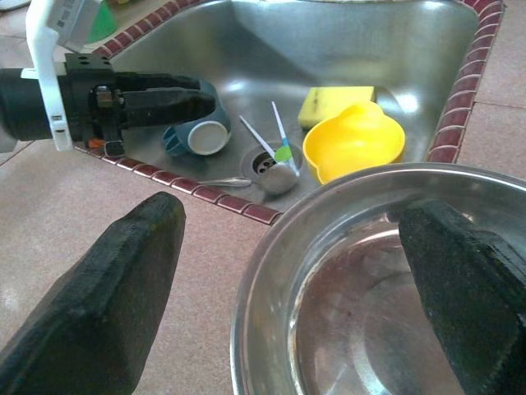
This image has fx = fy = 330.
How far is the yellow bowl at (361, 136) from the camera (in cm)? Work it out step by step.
Actual size ≈ 10.2 cm
Edges: (305, 155), (399, 124)
Size in the image = √((399 - 305)² + (155 - 124)²) = 99 px
Distance = focal length × actual size / size in the image = 330 × 10.2 / 99 = 34.0 cm
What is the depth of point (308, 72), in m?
0.476
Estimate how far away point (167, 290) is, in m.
0.087
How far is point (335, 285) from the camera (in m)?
0.145
